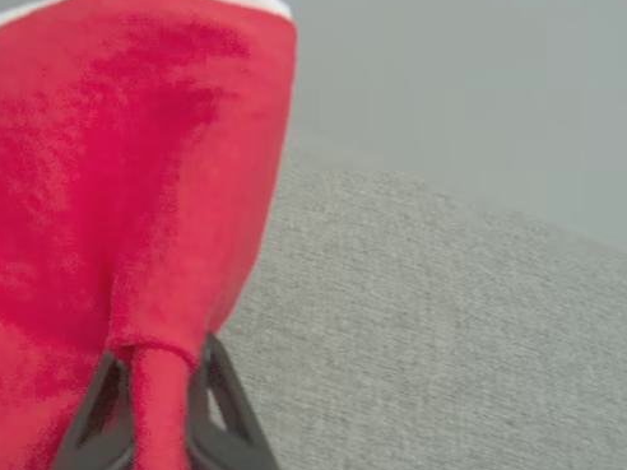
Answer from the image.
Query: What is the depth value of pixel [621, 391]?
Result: Around 25.2 centimetres.
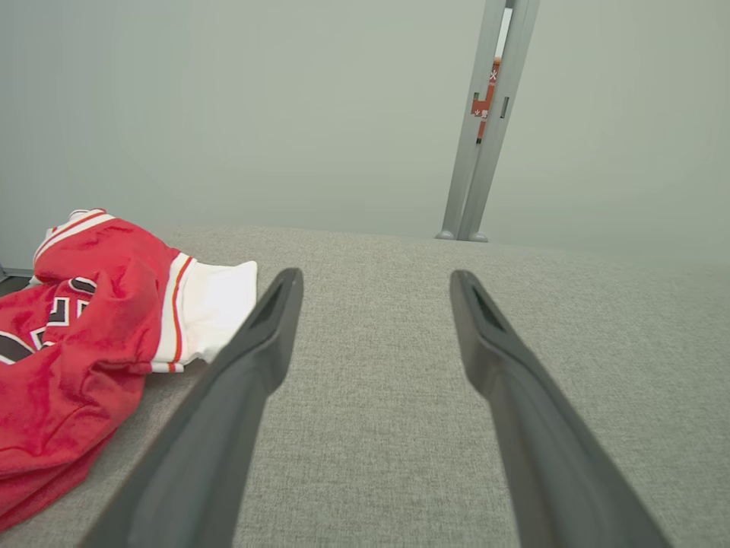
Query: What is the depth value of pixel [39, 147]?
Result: Around 65.4 centimetres.
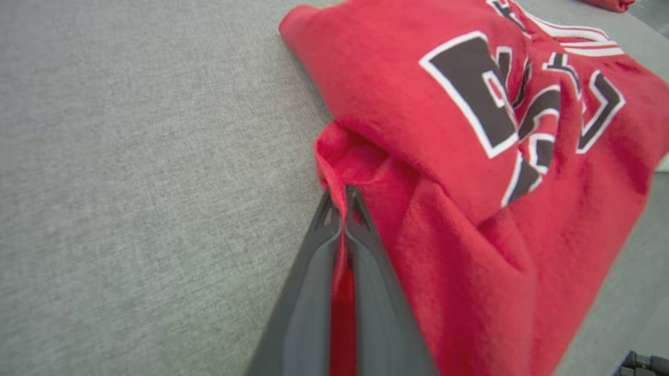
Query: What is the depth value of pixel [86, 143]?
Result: Around 11.3 centimetres.
